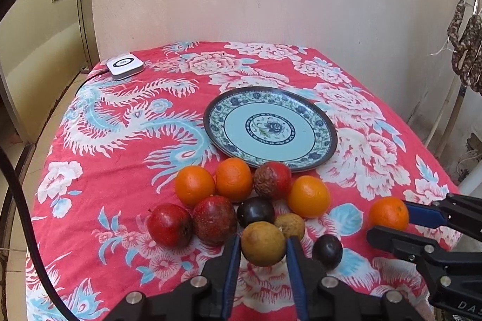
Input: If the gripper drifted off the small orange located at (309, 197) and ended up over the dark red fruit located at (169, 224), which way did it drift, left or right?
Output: left
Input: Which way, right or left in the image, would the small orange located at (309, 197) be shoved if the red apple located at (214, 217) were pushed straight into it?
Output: right
